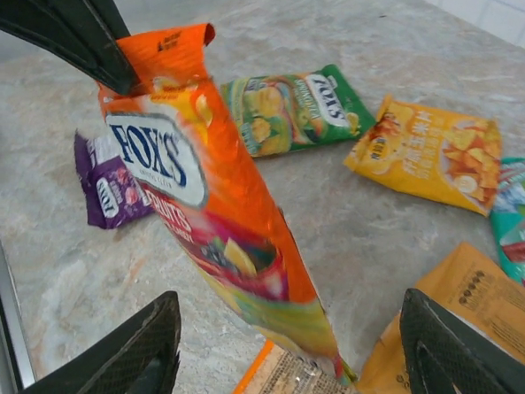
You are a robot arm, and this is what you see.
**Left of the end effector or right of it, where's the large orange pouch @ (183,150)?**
left

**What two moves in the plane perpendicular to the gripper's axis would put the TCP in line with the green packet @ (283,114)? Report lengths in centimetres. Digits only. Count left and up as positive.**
[0.6, -3.1]

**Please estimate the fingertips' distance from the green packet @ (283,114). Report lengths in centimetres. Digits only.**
31.9

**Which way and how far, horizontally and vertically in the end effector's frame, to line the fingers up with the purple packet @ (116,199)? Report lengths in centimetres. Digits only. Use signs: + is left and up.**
[17.3, -9.4]

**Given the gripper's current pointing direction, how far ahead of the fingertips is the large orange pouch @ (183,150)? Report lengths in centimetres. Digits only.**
3.4

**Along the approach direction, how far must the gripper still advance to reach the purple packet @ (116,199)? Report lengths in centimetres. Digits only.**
23.0

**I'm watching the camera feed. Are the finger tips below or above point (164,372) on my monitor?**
above

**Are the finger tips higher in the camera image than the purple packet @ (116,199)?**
no

